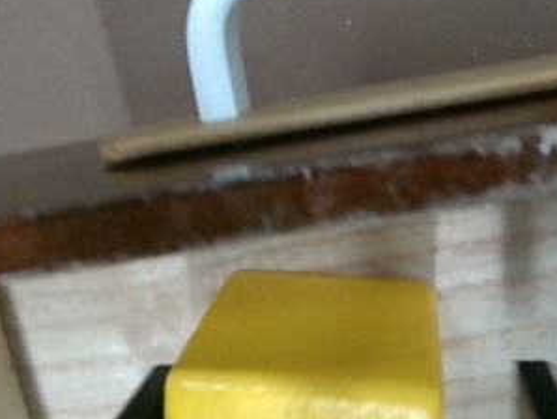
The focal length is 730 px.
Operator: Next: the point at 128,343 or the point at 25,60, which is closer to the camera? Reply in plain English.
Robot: The closer one is the point at 128,343.
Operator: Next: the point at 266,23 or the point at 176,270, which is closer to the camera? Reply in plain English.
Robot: The closer one is the point at 176,270.
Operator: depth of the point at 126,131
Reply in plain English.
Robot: 285 millimeters.
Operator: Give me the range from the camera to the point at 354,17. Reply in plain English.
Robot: It's roughly 261 millimeters from the lens.
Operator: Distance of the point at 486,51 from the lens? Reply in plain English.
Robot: About 257 millimeters.
